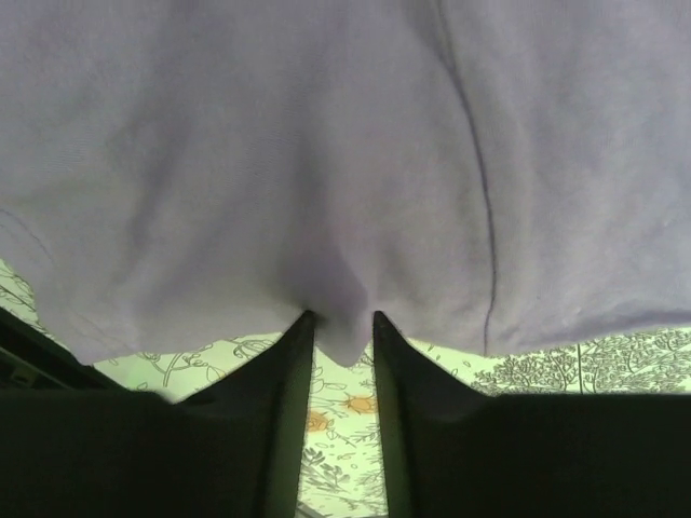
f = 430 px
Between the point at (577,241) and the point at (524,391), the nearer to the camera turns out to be the point at (577,241).
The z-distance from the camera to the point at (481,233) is 13.3cm.
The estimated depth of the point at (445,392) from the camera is 7.7cm.
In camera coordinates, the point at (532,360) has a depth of 18.8cm.
